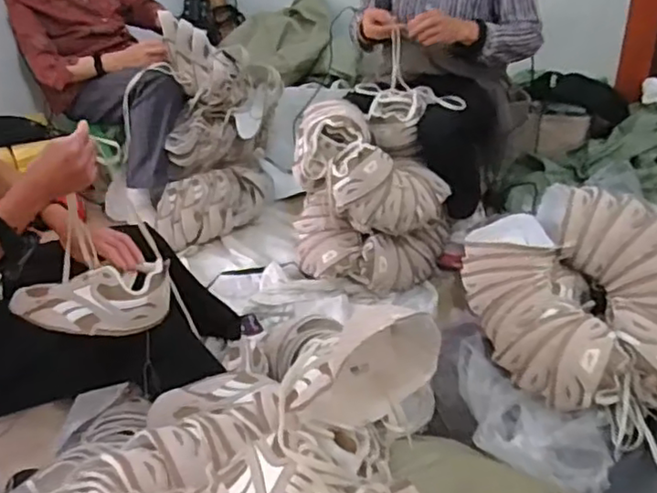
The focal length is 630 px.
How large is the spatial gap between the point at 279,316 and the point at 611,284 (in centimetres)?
64.8

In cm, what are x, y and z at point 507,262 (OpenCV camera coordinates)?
(31.7, 2.6, 119.6)

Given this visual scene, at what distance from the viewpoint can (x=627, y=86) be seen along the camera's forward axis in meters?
1.878

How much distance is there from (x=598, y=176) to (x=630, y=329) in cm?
52.0

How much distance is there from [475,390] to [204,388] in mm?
453

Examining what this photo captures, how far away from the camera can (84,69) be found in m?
1.706

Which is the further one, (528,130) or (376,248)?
(528,130)

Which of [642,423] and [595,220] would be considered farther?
[595,220]

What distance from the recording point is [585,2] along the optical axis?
5.985 ft

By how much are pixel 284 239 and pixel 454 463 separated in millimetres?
898

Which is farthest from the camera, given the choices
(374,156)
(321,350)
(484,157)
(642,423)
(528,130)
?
(528,130)

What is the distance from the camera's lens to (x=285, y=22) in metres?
2.117

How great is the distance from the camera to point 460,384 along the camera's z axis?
3.734ft

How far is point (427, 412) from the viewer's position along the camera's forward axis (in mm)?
1024

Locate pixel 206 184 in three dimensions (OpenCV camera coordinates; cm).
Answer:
(-34.1, -17.2, 170.6)

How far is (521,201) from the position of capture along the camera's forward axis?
1.693m

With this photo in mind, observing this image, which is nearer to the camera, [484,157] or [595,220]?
[595,220]

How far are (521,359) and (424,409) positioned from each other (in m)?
0.179

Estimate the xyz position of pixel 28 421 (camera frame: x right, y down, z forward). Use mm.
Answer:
(-572, 334, 1155)

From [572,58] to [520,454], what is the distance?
52.28 inches

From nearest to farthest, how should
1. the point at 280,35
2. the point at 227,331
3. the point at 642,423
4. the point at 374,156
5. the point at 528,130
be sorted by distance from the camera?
the point at 642,423
the point at 227,331
the point at 374,156
the point at 528,130
the point at 280,35

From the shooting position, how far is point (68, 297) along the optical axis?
90.9 centimetres

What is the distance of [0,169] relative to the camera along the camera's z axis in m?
0.998
